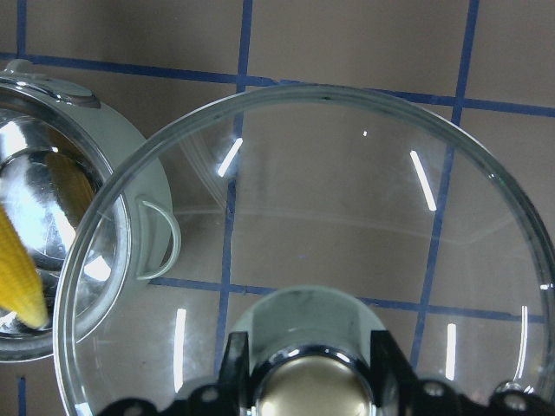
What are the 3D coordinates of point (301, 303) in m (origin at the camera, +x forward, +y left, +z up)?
(0.163, -0.009, -0.039)

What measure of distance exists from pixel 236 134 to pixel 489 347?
39.1cm

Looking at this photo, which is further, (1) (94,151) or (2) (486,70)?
(2) (486,70)

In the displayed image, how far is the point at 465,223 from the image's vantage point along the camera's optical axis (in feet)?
1.499

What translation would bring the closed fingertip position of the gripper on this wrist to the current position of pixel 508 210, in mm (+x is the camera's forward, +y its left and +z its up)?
(28, -96, 57)

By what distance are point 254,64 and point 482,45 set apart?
241mm

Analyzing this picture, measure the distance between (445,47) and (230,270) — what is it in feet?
1.116

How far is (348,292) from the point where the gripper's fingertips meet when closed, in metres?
0.325

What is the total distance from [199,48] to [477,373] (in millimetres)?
497

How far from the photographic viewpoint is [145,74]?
1.434 ft

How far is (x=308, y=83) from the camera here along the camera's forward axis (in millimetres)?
434

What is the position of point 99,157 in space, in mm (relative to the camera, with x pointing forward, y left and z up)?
(320, 143, 40)

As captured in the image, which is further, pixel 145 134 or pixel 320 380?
pixel 145 134

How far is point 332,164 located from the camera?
1.471 ft

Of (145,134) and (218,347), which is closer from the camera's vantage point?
(145,134)

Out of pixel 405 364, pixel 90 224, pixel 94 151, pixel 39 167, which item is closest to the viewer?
pixel 405 364

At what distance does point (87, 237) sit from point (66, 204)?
10.59 inches

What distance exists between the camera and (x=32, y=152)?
40.7 centimetres

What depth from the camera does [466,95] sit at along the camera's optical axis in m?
0.433

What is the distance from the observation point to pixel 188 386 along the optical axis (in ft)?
1.638

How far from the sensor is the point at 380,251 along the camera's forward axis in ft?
1.525

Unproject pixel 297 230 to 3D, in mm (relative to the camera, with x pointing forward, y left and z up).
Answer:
(463, -20, -26)

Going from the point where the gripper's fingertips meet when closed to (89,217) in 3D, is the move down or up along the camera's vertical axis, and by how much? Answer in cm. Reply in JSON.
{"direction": "up", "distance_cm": 5.3}

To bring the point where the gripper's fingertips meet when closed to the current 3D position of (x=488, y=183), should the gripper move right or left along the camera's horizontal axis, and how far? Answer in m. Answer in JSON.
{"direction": "right", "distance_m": 0.087}

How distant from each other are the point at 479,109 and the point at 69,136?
404 millimetres

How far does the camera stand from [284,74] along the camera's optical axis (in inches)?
17.07

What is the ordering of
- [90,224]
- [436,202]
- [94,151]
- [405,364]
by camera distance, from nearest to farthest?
[405,364], [90,224], [94,151], [436,202]
